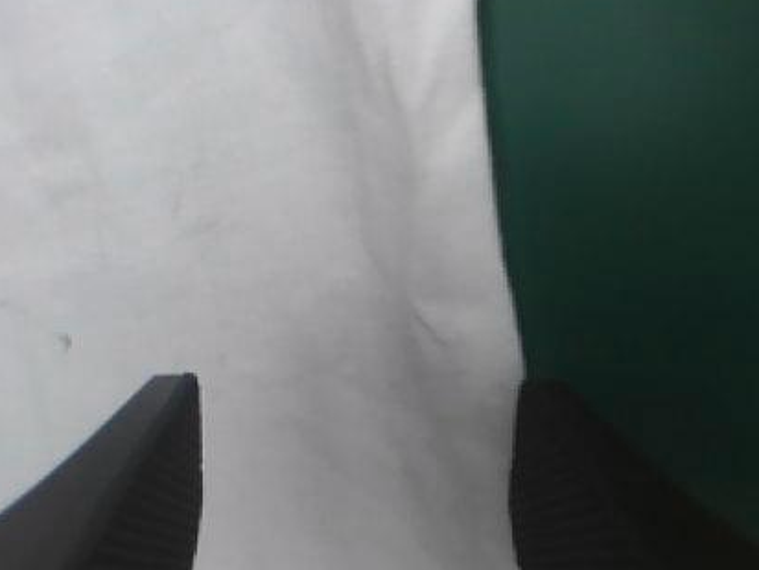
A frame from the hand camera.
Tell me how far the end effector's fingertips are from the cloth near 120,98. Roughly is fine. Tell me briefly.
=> Distance from the claw tips to the cloth near 120,98 is estimated at 7 centimetres.
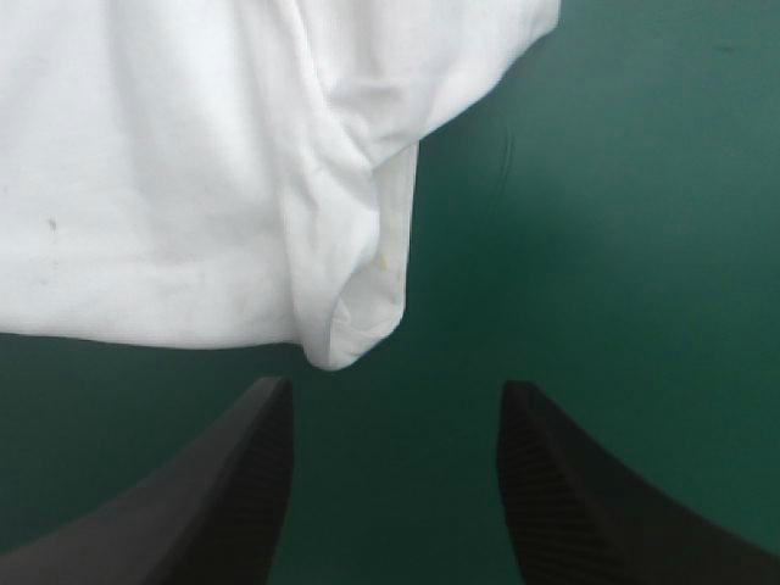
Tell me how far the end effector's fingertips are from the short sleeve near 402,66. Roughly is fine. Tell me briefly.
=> Distance from the claw tips to the short sleeve near 402,66 is estimated at 8 centimetres.
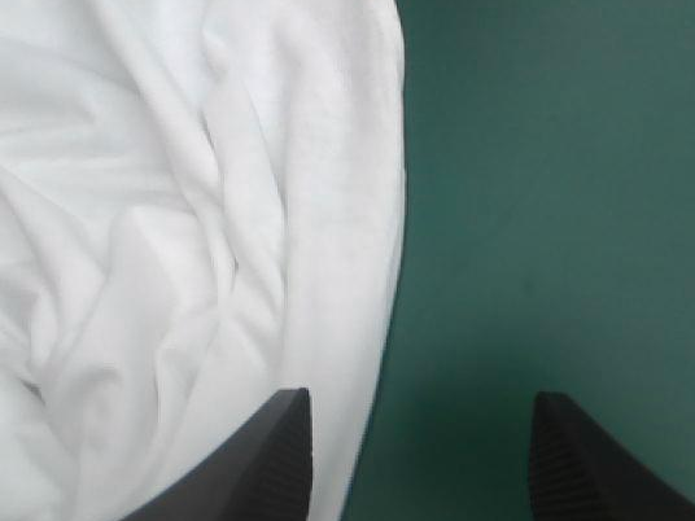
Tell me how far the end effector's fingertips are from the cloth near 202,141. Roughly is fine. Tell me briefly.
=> Distance from the claw tips to the cloth near 202,141 is estimated at 14 centimetres.
